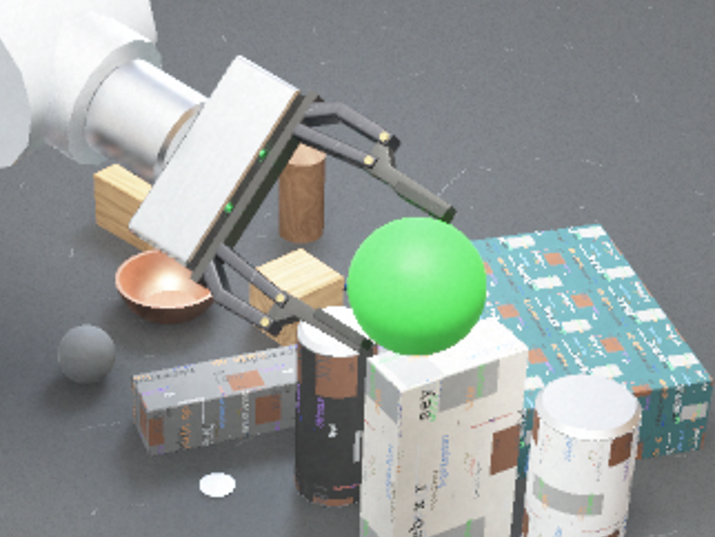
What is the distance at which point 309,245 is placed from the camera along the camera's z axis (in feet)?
5.253

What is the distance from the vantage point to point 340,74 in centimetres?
184.8

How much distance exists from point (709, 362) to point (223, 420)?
1.227 ft

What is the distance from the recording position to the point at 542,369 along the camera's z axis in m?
1.364

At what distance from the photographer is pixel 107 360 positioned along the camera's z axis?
141.8cm

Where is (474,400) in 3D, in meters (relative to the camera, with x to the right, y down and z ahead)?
(0.071, 0.081, 1.203)

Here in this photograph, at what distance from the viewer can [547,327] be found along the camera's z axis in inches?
55.38

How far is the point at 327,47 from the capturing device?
6.210ft

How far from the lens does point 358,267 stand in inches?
40.09

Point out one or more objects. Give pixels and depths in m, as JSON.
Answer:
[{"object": "box", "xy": [440, 458], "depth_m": 1.213}, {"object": "can", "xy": [580, 475], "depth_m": 1.225}, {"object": "bowl", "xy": [160, 289], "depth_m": 1.533}]

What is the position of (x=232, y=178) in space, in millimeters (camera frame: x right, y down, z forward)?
(-68, -48, 1062)

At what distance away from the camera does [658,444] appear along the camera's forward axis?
4.525 ft
